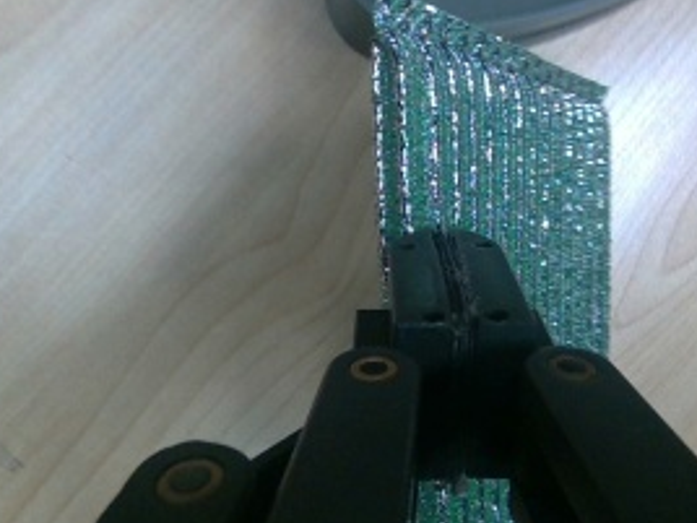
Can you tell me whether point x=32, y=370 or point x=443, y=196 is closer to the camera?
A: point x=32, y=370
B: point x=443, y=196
B
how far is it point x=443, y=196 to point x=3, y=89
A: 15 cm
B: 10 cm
A
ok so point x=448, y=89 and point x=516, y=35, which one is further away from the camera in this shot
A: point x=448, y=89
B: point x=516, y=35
B
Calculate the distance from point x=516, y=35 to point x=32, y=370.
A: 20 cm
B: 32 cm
A
